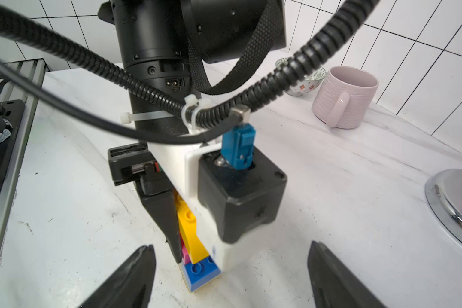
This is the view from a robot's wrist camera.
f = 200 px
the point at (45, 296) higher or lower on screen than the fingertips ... lower
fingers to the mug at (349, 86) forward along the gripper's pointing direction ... 12in
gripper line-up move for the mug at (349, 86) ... right by 8in / up by 0in
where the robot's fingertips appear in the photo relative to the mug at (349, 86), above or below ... below
